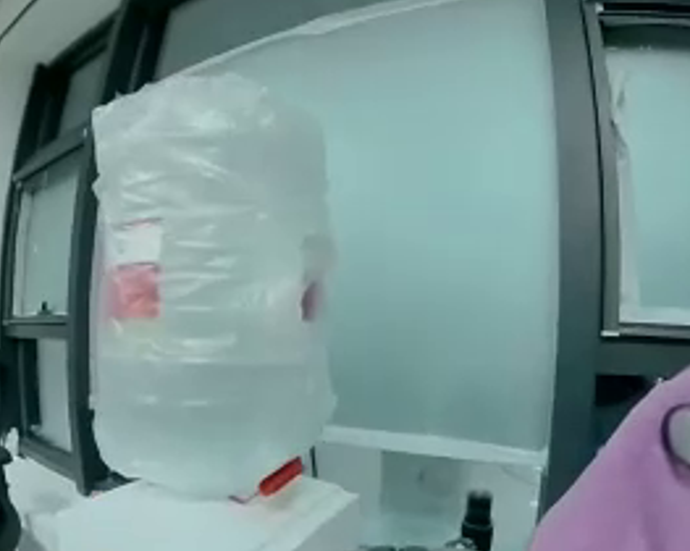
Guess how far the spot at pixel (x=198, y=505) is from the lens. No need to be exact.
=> 39 cm
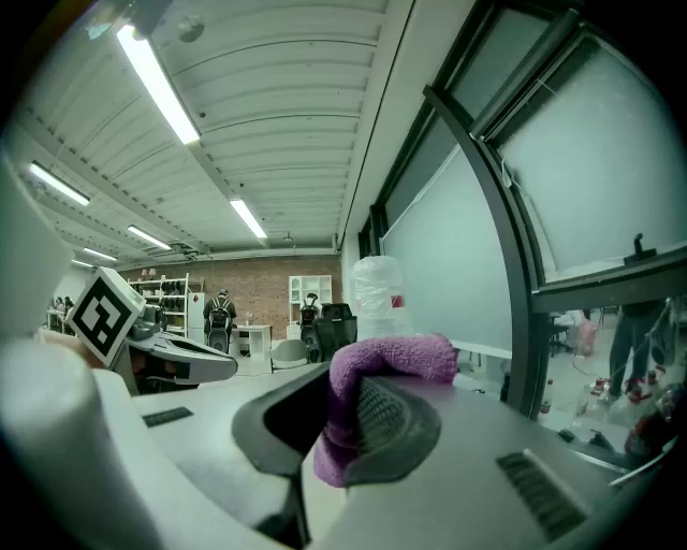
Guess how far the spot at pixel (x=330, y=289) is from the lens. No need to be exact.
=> 380 cm
